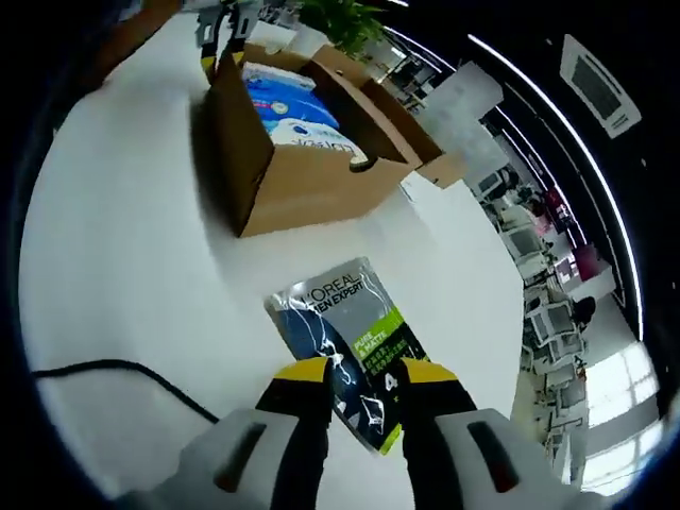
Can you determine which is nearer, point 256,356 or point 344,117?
point 256,356

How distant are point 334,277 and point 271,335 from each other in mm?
80

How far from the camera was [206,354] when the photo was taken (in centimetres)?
11.2

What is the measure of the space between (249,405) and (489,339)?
1.282 ft

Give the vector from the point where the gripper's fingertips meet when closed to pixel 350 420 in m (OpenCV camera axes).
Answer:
(-0.015, 0.068, 0.013)

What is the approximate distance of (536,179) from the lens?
367.4 cm

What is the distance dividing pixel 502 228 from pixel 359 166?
8.004ft

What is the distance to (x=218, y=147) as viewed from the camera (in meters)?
0.18

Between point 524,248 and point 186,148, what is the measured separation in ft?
8.80

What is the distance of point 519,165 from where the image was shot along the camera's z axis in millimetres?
3784

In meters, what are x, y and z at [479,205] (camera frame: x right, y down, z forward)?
(0.512, -0.222, 0.802)

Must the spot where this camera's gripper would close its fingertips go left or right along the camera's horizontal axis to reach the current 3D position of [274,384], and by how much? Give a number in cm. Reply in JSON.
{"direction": "left", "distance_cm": 4.5}

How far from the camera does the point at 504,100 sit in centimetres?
319.7

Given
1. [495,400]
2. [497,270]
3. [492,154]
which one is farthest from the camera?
[492,154]

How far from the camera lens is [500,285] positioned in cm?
51.1

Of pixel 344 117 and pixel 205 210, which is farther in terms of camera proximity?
pixel 344 117

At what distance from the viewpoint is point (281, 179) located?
132mm

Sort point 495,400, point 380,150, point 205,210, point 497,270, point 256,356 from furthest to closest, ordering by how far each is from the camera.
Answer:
1. point 497,270
2. point 495,400
3. point 380,150
4. point 205,210
5. point 256,356

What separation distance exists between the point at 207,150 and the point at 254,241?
0.13 meters

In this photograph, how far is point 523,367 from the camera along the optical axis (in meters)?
2.27

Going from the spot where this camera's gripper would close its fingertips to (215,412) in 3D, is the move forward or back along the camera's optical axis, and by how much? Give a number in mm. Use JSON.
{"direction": "back", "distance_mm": 33}

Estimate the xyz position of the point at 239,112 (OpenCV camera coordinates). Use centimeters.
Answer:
(-9.6, -12.3, 13.8)

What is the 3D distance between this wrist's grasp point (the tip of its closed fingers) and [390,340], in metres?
0.08

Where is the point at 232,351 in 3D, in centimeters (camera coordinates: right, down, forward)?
(-8.2, 6.1, 12.4)

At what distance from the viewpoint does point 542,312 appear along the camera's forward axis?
1.86 m

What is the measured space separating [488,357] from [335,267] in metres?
0.31

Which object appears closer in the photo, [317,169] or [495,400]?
[317,169]
